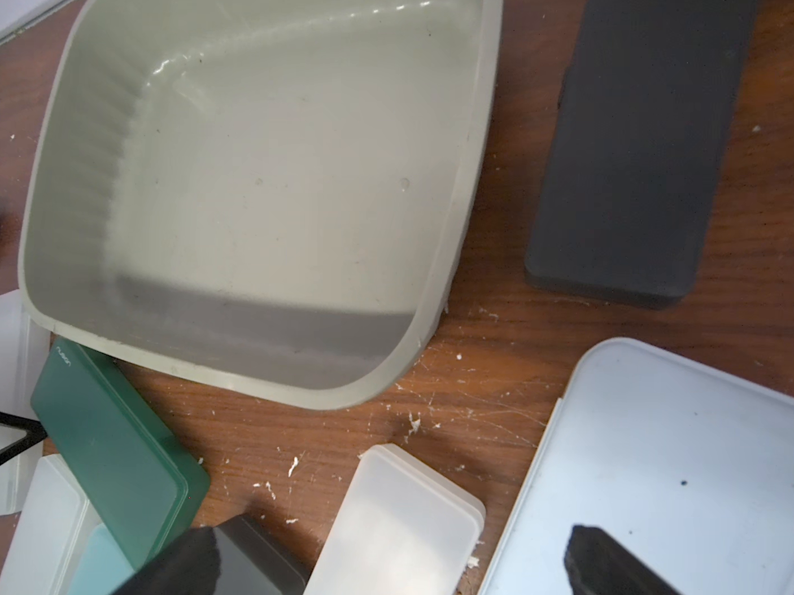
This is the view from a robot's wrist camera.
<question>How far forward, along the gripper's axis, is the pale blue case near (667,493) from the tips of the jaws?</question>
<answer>About 1.7 inches along the axis.</answer>
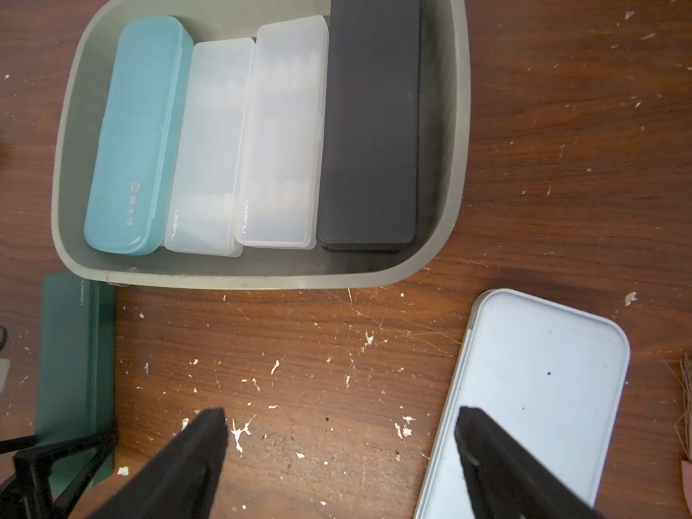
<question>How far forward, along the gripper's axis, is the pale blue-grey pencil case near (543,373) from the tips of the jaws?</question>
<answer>About 3.0 inches along the axis.</answer>
